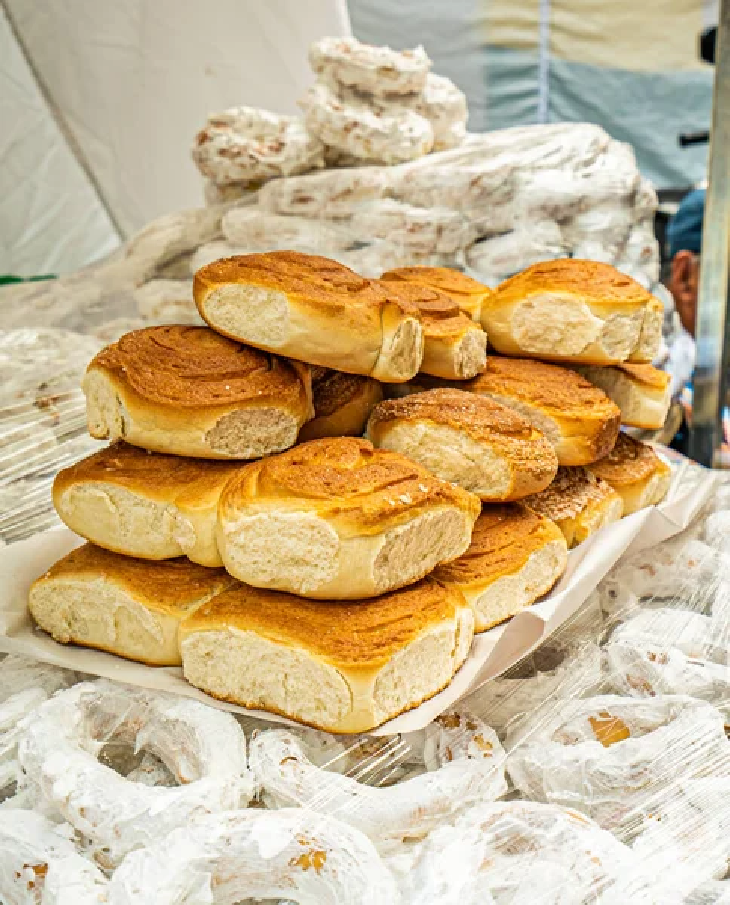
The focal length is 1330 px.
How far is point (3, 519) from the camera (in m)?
0.86
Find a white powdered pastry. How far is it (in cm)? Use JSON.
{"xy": [257, 863], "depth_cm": 56.2}
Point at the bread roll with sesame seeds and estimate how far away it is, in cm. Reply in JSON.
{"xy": [341, 522], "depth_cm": 64.4}
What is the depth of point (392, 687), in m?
0.65
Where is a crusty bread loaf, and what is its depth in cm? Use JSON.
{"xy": [329, 653], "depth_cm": 63.5}
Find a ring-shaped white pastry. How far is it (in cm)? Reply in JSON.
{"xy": [397, 804], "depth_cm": 59.8}
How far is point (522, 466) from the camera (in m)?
0.76
